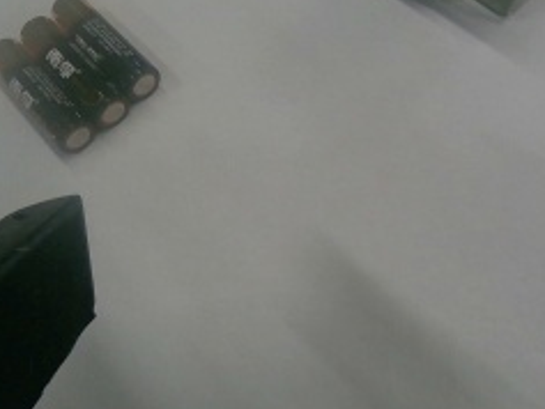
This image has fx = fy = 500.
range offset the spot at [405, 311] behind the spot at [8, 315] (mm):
82
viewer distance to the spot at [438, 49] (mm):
182
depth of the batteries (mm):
169
